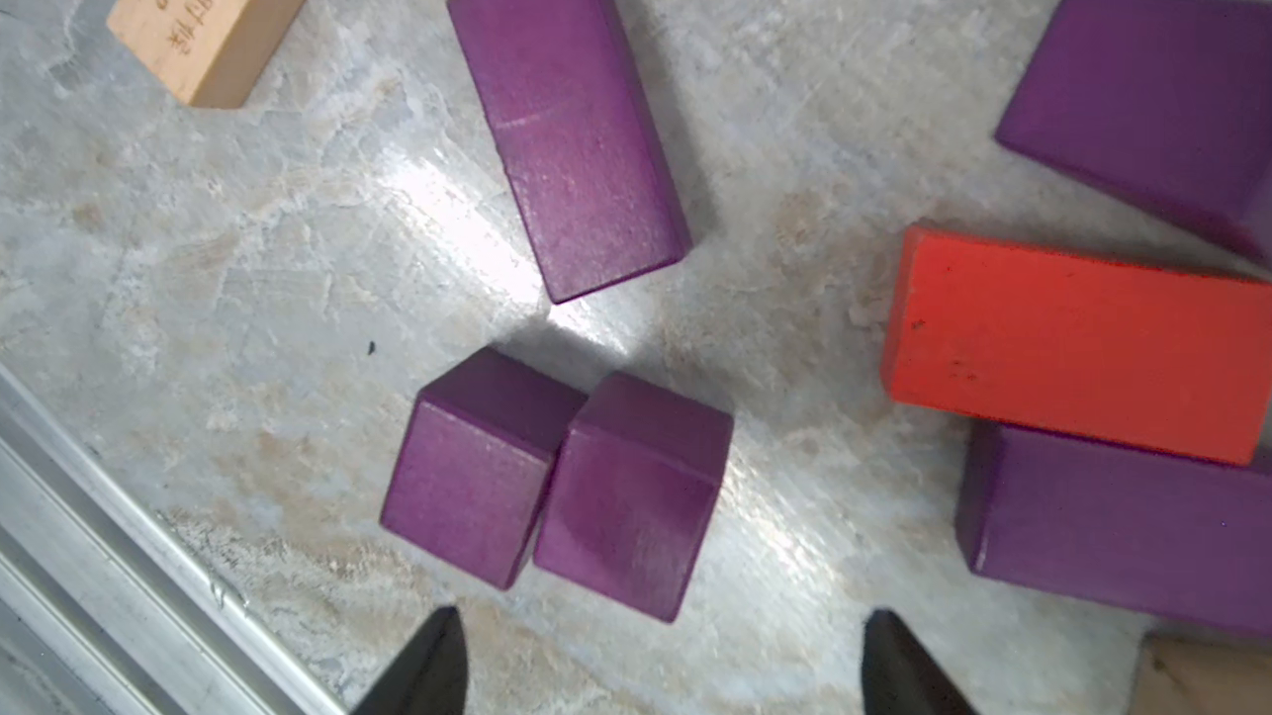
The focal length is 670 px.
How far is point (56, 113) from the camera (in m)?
0.16
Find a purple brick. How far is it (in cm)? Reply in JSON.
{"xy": [1212, 107], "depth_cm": 9.9}
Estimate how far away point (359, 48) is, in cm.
13.9
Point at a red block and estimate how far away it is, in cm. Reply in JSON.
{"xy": [1034, 337], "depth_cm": 11.2}
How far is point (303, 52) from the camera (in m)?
0.14
